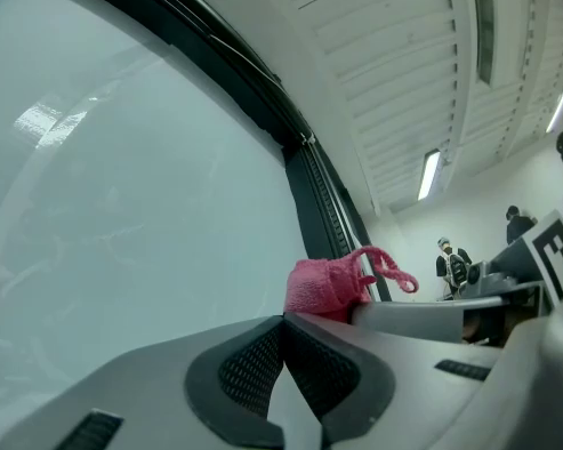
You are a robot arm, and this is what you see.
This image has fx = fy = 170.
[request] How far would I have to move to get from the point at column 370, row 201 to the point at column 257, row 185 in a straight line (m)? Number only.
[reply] 2.720
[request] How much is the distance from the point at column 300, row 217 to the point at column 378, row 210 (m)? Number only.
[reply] 2.880
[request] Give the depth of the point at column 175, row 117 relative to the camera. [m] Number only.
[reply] 0.181
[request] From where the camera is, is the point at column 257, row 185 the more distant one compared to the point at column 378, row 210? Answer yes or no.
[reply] No
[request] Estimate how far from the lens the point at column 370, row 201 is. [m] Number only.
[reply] 2.564
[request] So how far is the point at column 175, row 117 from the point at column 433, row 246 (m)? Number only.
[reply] 3.643
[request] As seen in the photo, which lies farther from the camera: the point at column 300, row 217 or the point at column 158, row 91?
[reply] point at column 300, row 217
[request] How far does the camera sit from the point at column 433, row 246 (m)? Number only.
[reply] 2.435
